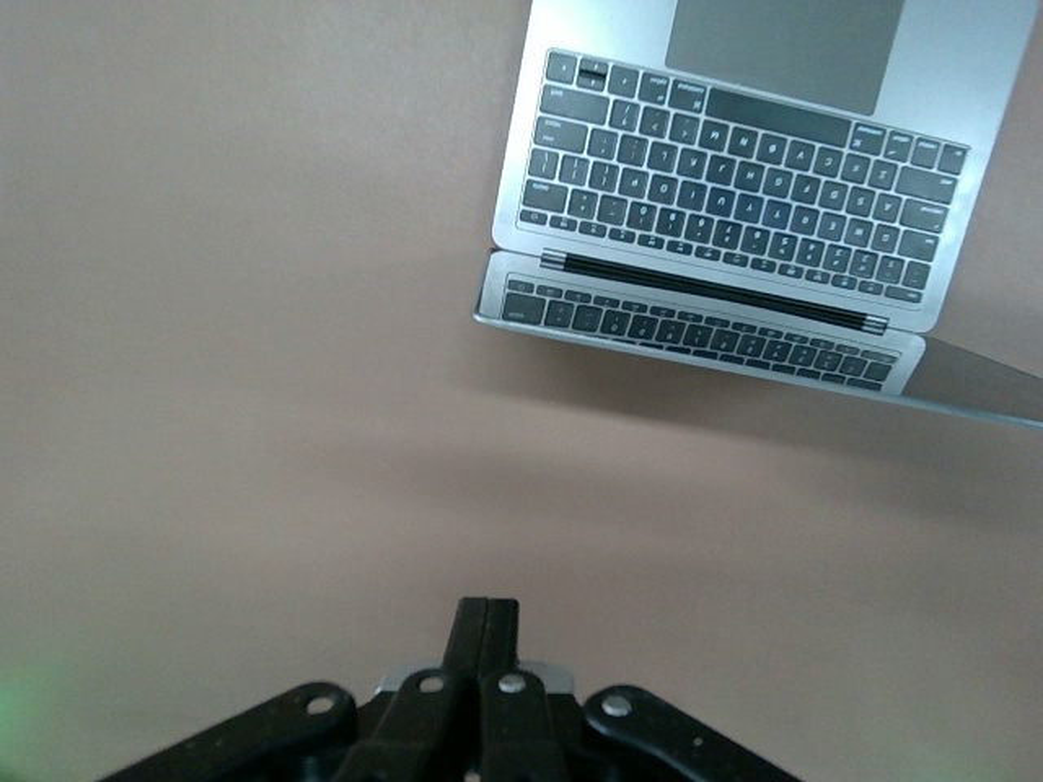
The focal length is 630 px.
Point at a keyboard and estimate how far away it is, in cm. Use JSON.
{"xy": [646, 158], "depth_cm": 38.6}
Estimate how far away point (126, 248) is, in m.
0.384
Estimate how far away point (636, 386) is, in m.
0.422
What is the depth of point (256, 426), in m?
0.413
